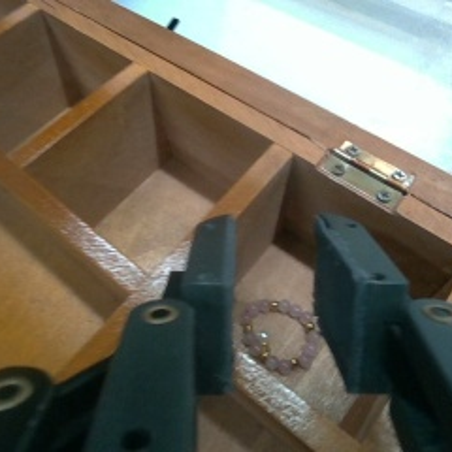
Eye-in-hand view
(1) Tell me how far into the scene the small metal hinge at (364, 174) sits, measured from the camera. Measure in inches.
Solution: The camera is 4.8 in from the small metal hinge at (364, 174).
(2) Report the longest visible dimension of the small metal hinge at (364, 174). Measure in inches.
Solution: Estimated 1.0 in.
